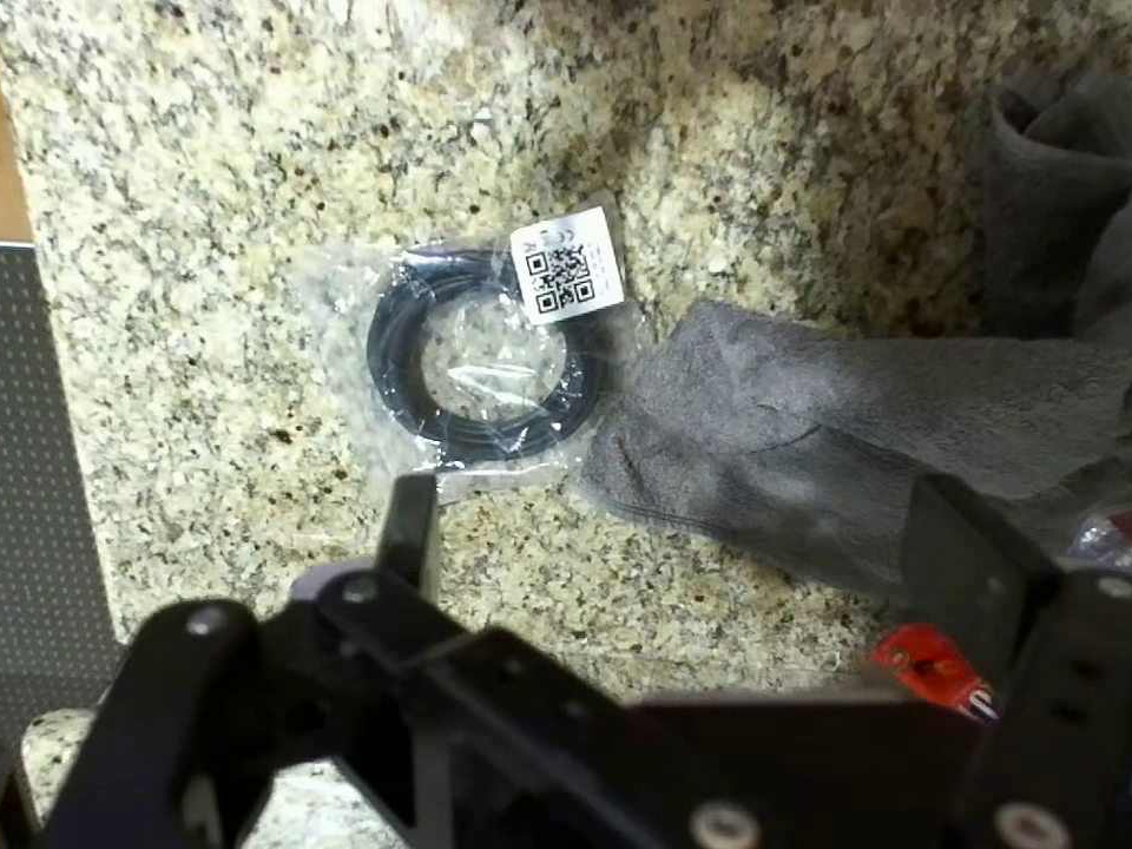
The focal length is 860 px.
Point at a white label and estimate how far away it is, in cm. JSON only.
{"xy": [561, 245], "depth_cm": 43.1}
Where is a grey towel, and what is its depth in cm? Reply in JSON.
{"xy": [1096, 367], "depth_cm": 36.9}
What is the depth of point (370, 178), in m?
0.451
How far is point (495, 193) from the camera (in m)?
0.452
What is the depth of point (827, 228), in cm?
45.4
